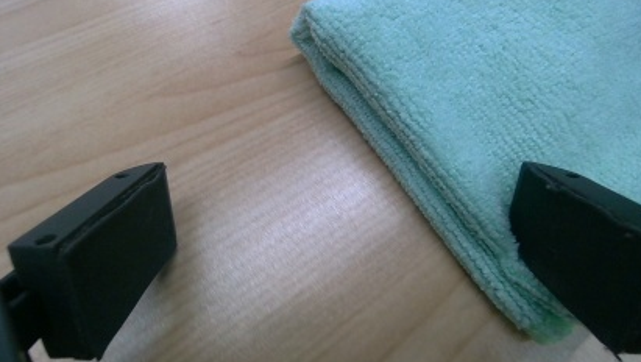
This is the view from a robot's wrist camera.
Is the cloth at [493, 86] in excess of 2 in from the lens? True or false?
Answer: true
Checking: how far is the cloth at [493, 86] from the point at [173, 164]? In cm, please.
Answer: It comes to 9.7 cm.
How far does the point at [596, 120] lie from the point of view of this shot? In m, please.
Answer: 0.096 m, roughly.
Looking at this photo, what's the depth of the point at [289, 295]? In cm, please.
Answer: The depth is 9.1 cm.
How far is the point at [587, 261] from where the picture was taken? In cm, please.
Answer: It's about 6.5 cm away.
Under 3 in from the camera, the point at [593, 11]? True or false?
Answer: false
